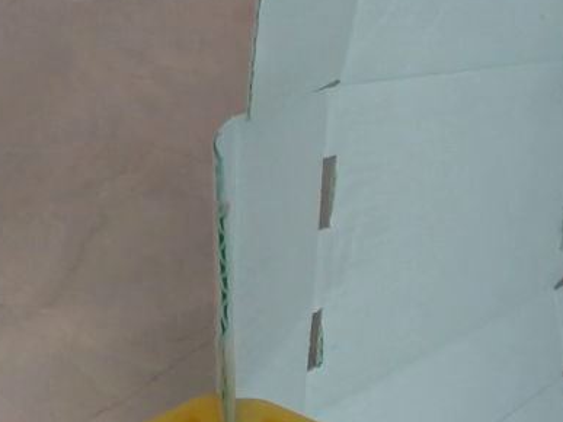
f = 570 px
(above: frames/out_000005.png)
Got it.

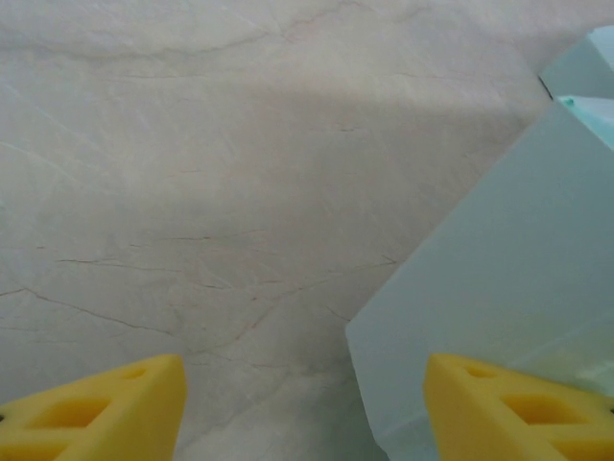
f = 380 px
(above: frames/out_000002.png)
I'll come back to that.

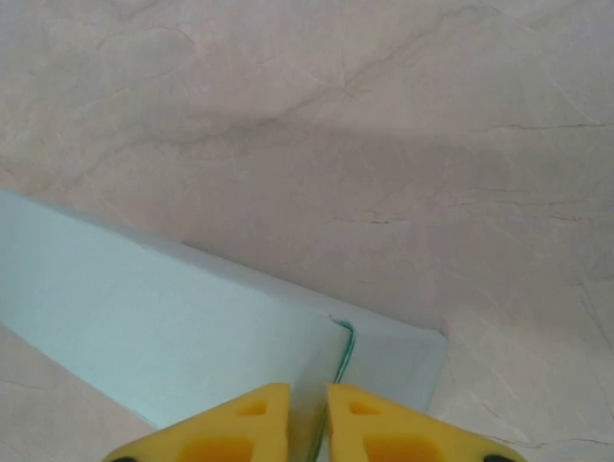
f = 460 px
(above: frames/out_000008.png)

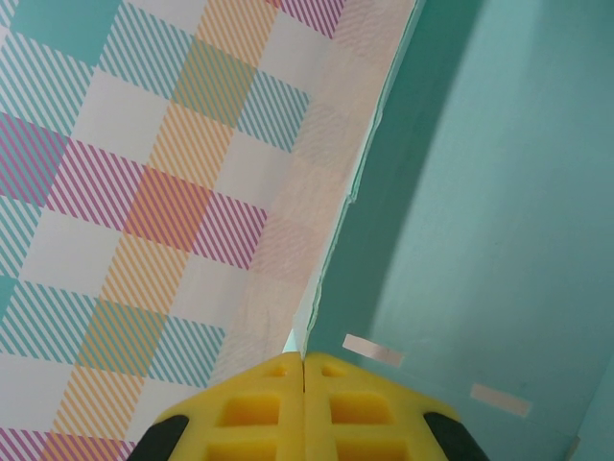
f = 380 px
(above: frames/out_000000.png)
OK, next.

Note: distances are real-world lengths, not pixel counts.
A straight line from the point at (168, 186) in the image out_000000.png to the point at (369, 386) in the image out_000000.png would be 45.7 cm long.
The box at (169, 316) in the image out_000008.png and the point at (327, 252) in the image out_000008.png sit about 10.7 cm from each other.
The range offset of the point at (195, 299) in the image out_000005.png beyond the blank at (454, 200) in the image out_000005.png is 4.0 cm.
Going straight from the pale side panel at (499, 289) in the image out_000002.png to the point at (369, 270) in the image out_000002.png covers 10.7 cm.
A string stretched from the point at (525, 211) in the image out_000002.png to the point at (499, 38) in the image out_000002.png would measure 27.0 cm.
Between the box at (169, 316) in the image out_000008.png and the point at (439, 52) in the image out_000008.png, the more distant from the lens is the point at (439, 52) in the image out_000008.png.
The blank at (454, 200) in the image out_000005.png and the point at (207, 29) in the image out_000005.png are 14.2 cm apart.
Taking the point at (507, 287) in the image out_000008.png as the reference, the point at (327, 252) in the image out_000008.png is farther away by 4.0 cm.
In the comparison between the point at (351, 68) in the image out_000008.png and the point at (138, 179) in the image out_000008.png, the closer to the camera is the point at (351, 68) in the image out_000008.png.
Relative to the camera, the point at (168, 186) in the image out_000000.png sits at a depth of 48.2 cm.
